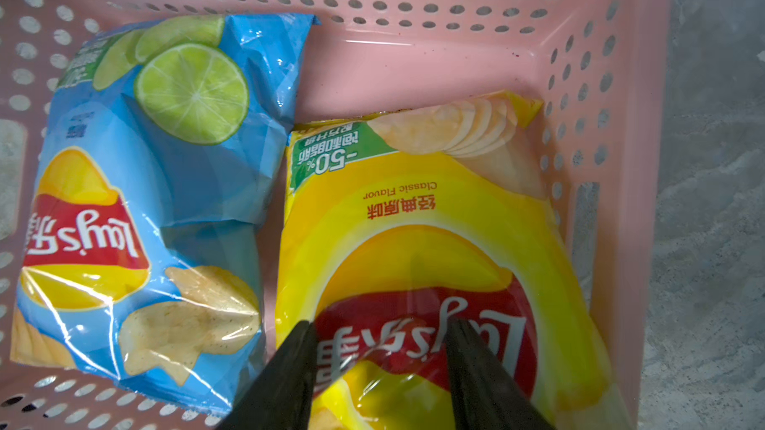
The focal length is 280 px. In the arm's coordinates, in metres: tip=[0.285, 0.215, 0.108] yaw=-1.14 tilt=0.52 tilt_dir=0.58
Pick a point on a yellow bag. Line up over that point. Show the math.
Yellow bag: pixel (421, 236)
Spot straight below the gripper: (379, 336)
Offset right in the image ~ 0.015 m
Offset up in the image ~ 0.030 m
Image right, in the arm's axes = (cos(yaw), sin(yaw)) = (cos(-1.14), sin(-1.14)) = (0.418, -0.909)
Image up, in the arm's axes = (-sin(yaw), cos(yaw)) = (0.909, 0.418)
Move = offset right * image right + offset up * image up = 0.015 * (0.418, -0.909) + 0.030 * (0.909, 0.418) = (0.034, -0.001) m
Goal = tip + move = (0.285, 0.215) + (0.034, -0.001) = (0.319, 0.214) m
Length of the move = sqrt(0.034**2 + (-0.001)**2) = 0.034 m
Lined up to begin with (within 0.02 m)? 0.034 >= 0.02, so no
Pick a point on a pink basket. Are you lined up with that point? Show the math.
Pink basket: pixel (452, 14)
Spot straight below the gripper: (379, 336)
Offset right in the image ~ 0.035 m
Offset up in the image ~ 0.141 m
Image right, in the arm's axes = (cos(yaw), sin(yaw)) = (cos(-1.14), sin(-1.14)) = (0.418, -0.909)
Image up, in the arm's axes = (-sin(yaw), cos(yaw)) = (0.909, 0.418)
Move = offset right * image right + offset up * image up = 0.035 * (0.418, -0.909) + 0.141 * (0.909, 0.418) = (0.143, 0.027) m
Goal = tip + move = (0.285, 0.215) + (0.143, 0.027) = (0.428, 0.242) m
Length of the move = sqrt(0.143**2 + 0.027**2) = 0.146 m
Lined up (within 0.02 m)? 0.146 >= 0.02, so no
